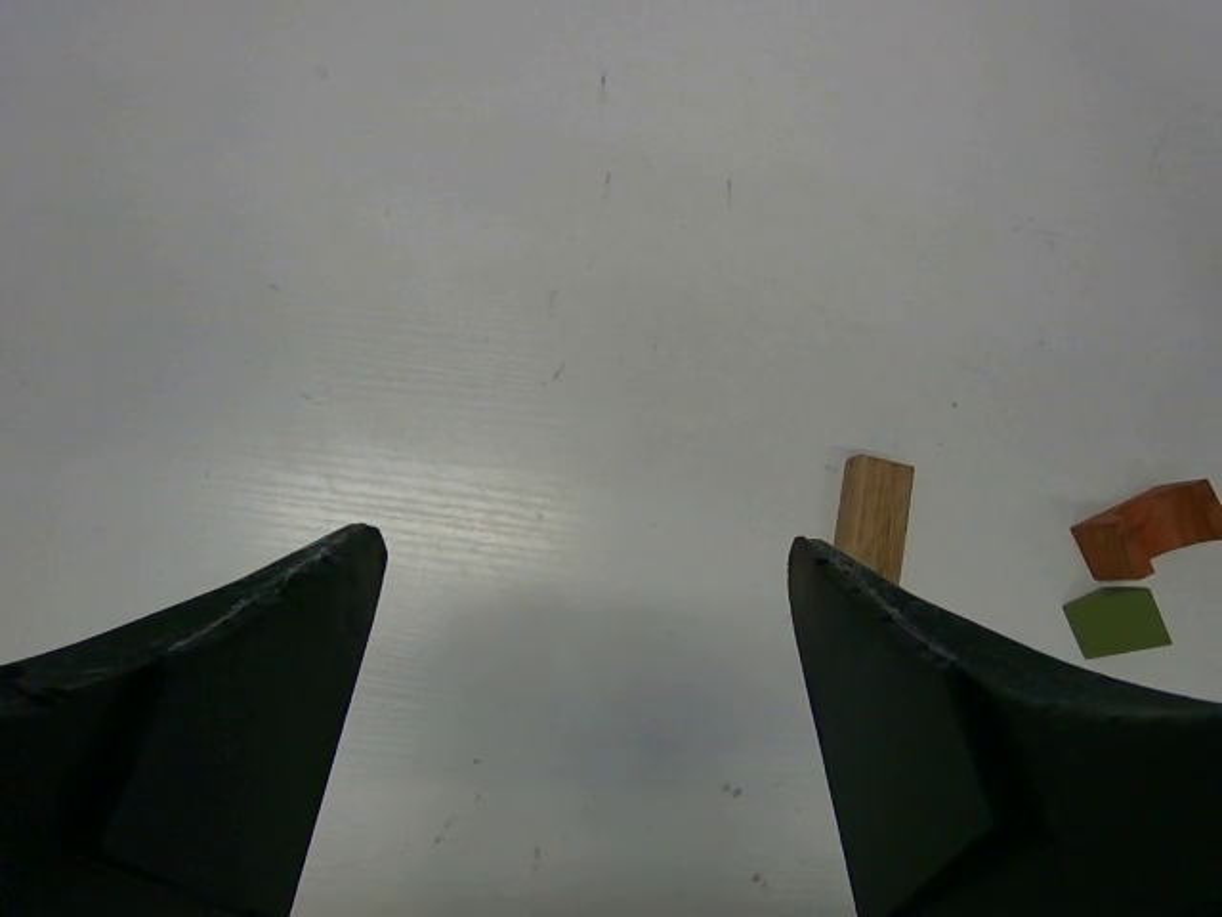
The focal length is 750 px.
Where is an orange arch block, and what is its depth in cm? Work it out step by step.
Pixel: (1173, 516)
Endpoints: (1136, 498), (1162, 553)
Size in pixels = √((1162 - 1136)² + (553 - 498)²) = 61 px
Real size ≈ 3.0 cm
Distance = focal length × real size / size in pixels = 750 × 3.0 / 61 = 36.9 cm
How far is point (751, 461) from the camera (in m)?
0.369
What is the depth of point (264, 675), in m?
0.101
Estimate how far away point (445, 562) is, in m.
0.345
